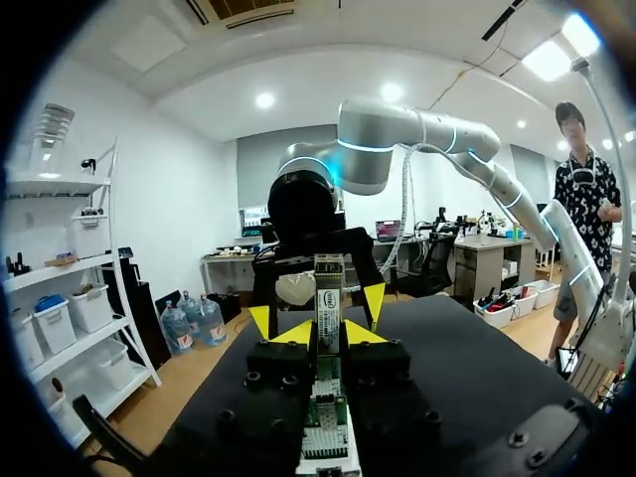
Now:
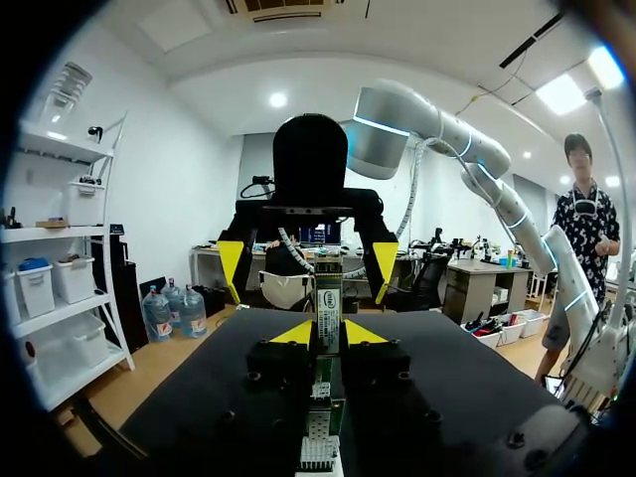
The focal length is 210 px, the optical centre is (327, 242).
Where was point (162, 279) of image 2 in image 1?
[176, 293]
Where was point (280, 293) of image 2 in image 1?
[293, 291]
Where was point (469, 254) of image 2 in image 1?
[475, 230]
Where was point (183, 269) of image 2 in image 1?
[195, 280]
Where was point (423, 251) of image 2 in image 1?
[429, 232]
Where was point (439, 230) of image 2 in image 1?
[443, 209]
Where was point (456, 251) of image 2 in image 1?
[462, 229]
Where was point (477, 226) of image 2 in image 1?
[480, 200]
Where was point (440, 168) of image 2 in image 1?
hidden
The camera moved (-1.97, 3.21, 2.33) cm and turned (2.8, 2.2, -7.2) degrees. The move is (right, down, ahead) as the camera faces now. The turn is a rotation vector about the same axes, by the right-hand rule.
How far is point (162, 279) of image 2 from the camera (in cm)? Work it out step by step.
Same point in image 1: (176, 293)
Lens distortion: too large to triangulate
Depth ≈ 173.8 cm
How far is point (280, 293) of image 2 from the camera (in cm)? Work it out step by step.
Same point in image 1: (293, 291)
Lens distortion: small
Corrected for the turn = (293, 291) rotated by (-2.8, -2.2, 7.2) degrees = (278, 297)
Shift in y = 297 - 293 = 4 px, too small to triangulate
Depth ≈ 168.6 cm
